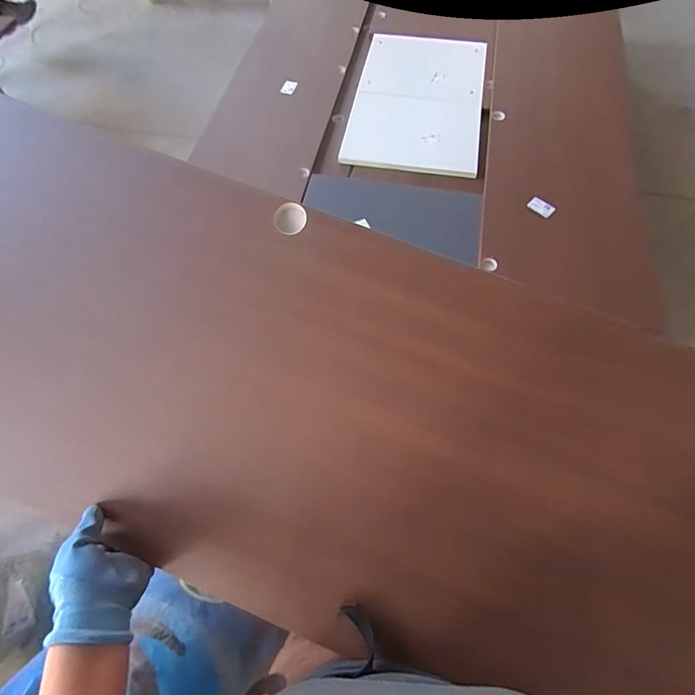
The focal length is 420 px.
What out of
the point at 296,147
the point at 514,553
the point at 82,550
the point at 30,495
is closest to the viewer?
the point at 82,550

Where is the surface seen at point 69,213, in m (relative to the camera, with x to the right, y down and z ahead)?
(-0.993, -0.477, 1.501)

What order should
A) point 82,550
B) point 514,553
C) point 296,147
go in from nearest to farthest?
1. point 82,550
2. point 514,553
3. point 296,147

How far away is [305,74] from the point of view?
1423mm

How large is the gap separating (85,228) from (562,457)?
1.70 metres

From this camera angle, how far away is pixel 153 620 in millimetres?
932

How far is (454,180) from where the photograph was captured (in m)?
1.20

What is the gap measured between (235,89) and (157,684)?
158.6 centimetres

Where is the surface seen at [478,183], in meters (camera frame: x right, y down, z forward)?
(0.366, -0.460, 1.177)

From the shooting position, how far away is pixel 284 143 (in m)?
1.24

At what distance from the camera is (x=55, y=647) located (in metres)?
0.35

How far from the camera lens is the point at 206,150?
118.6 centimetres

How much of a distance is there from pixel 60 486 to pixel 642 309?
6.154 feet

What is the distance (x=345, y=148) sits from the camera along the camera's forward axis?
1255mm

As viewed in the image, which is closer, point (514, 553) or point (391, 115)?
point (514, 553)

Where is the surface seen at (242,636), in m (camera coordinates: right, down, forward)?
(-0.256, 0.705, 1.025)

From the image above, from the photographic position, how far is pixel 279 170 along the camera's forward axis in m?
1.18

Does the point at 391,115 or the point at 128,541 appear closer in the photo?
the point at 128,541

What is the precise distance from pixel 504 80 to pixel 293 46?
0.75m

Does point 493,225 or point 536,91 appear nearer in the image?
point 493,225

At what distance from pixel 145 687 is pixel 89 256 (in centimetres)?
138.6

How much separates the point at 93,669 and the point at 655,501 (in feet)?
1.78

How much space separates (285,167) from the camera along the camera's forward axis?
1.19m
